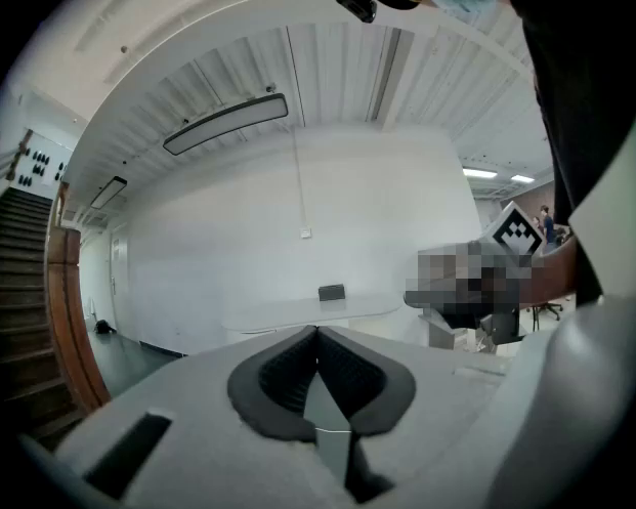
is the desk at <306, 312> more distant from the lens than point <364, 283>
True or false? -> false
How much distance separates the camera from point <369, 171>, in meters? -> 1.45m
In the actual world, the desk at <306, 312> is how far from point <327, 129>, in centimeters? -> 193cm
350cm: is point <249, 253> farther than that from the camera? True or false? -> false
